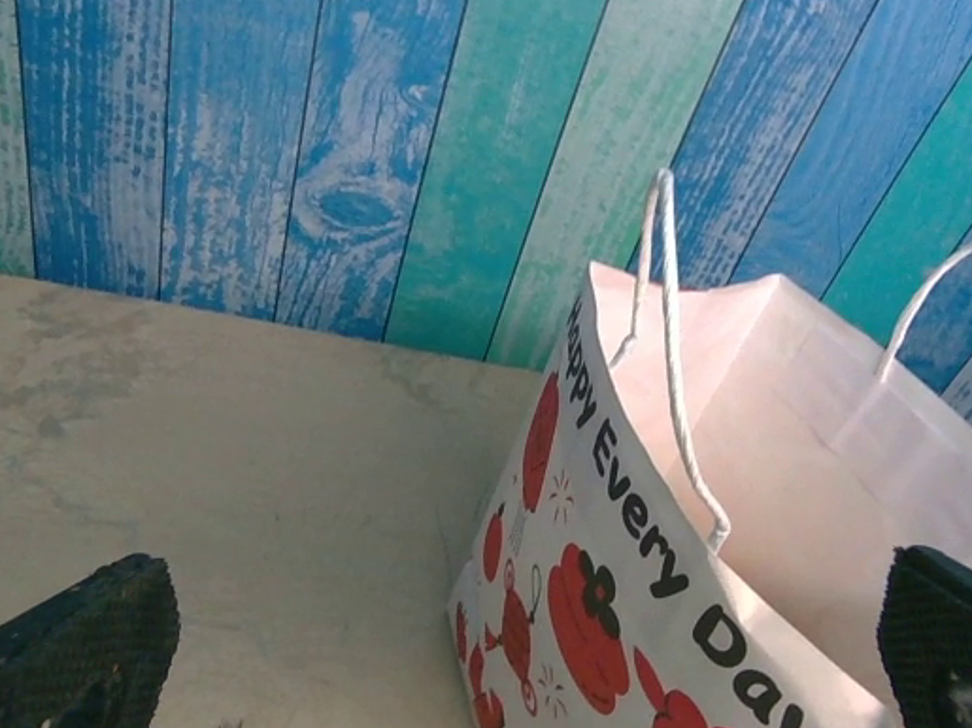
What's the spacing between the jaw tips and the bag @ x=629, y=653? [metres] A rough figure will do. 0.16 m
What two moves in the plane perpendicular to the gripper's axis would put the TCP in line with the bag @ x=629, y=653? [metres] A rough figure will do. 0.03 m right, then 0.13 m down
